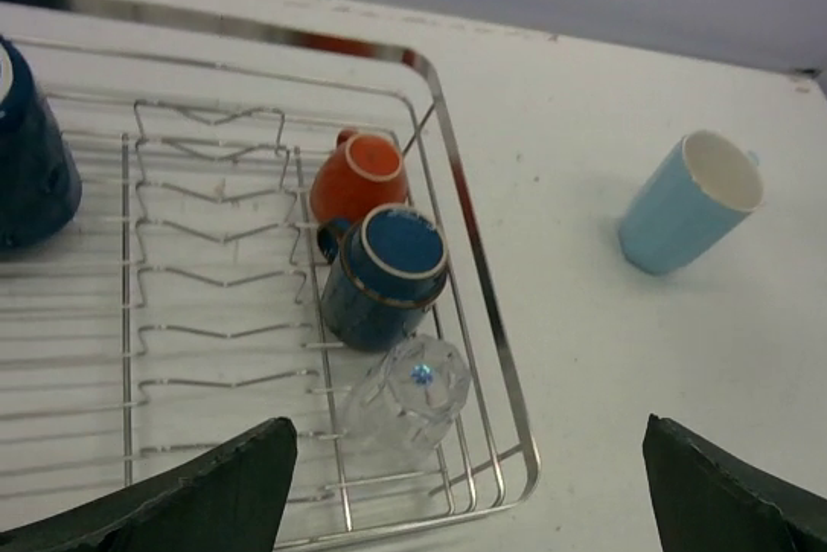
> Can you see if the rack at (160, 328) is left of the fingertips? Return JSON.
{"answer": true}
> Can you see if the navy mug at (387, 278) is left of the fingertips? Return JSON.
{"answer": true}
> Can you see if the orange mug at (363, 176) is left of the fingertips? Return JSON.
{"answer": true}
> Can you see if the light blue cup at (661, 229) is left of the fingertips? Return JSON.
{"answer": false}
> Suppose you drive the end effector forward by 14 cm. Would you still come up short of the orange mug at (363, 176)? Return JSON.
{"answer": true}
> The rack at (160, 328) — how far ahead of the fingertips along the approach axis? (in cm) Return JSON.
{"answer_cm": 17.9}
